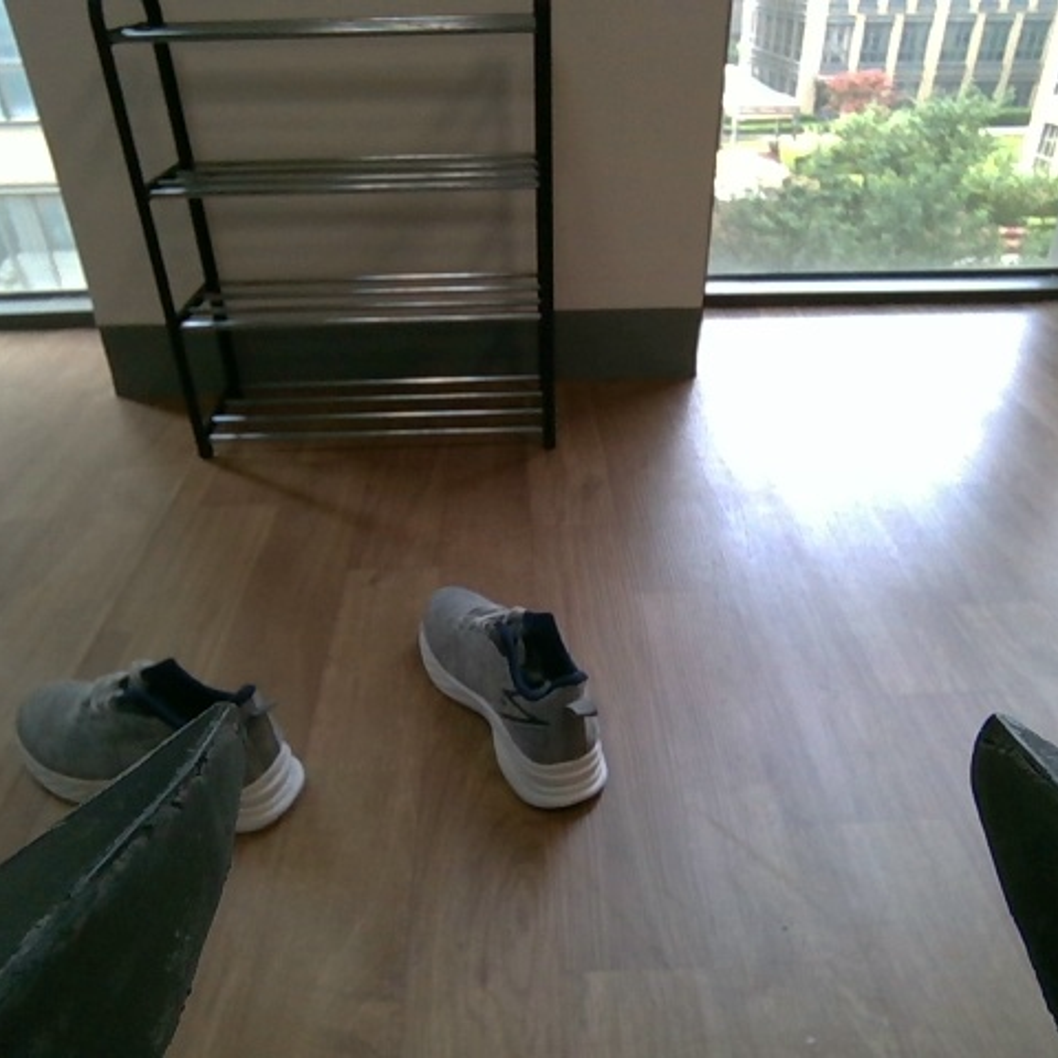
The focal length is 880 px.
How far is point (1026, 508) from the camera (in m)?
1.09
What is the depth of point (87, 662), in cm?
86.4
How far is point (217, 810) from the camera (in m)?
0.09
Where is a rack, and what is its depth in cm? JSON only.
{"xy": [505, 402], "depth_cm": 133.5}
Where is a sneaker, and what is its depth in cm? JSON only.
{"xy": [501, 660], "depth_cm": 70.1}
